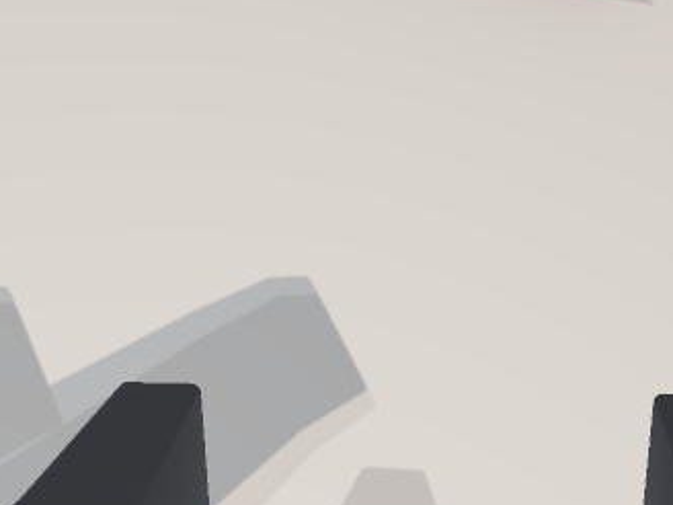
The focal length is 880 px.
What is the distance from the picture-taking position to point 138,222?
0.555ft

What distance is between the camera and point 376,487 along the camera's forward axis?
0.154 meters

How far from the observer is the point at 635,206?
187 millimetres

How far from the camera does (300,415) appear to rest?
0.158 meters

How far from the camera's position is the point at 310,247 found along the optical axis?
172 mm

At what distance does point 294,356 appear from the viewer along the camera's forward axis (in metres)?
0.162

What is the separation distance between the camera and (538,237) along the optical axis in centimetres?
18.0

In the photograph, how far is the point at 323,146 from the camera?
18.2 centimetres

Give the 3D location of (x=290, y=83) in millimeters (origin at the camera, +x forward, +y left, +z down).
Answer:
(188, 10, -36)

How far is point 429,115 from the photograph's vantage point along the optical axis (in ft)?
0.621
